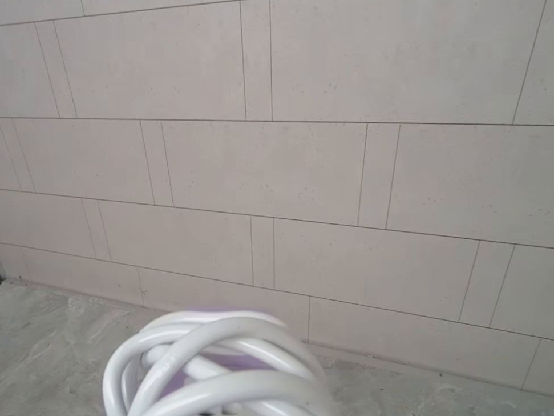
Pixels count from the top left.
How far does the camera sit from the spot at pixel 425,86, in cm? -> 46.8cm, roughly.
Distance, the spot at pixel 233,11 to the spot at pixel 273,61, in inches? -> Somewhere around 2.8in.
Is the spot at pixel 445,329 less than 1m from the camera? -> yes
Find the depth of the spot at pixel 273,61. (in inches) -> About 19.8in from the camera.
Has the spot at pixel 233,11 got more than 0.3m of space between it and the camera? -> yes
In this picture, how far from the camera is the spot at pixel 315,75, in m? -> Approximately 0.496m.
